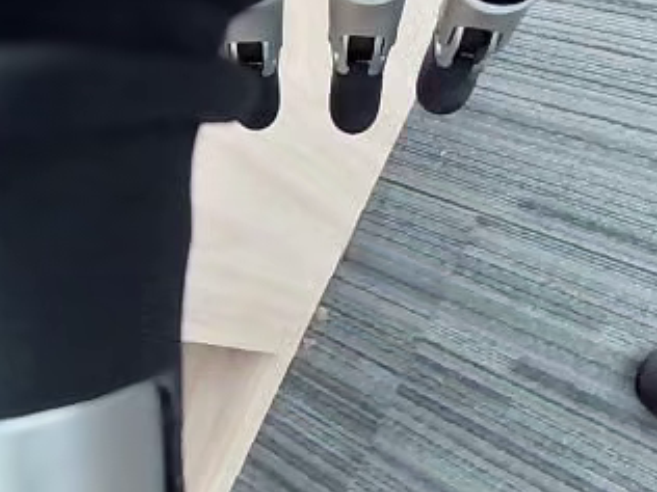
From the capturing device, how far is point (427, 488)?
617 mm

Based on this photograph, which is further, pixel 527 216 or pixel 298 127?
pixel 527 216

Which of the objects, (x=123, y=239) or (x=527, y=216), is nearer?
(x=123, y=239)

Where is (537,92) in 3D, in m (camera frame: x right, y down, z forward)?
(0.208, -0.155, 0.670)

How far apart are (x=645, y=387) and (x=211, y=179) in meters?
0.405

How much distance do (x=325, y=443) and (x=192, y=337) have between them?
23.3 cm

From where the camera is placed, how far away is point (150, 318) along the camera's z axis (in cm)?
6.3

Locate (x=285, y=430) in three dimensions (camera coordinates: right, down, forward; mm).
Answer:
(-48, 204, 681)

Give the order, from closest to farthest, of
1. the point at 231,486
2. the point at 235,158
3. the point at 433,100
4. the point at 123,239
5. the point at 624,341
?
1. the point at 123,239
2. the point at 433,100
3. the point at 235,158
4. the point at 624,341
5. the point at 231,486

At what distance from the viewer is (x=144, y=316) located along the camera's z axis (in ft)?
0.204

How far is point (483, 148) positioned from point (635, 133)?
13.5 cm

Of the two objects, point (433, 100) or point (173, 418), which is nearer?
point (173, 418)

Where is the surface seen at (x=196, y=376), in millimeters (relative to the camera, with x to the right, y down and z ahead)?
(-144, 143, 665)

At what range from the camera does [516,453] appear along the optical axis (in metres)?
0.598

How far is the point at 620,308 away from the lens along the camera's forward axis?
59.8 cm

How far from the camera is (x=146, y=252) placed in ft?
0.200

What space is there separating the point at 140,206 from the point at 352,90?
0.149 meters

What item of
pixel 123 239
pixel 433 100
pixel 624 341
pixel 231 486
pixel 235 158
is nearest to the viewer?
pixel 123 239

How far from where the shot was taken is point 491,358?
0.626m

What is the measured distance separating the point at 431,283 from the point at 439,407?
0.412 ft

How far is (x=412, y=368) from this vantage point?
2.131ft

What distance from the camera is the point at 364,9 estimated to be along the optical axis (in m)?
0.164

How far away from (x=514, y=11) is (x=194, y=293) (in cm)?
36.9
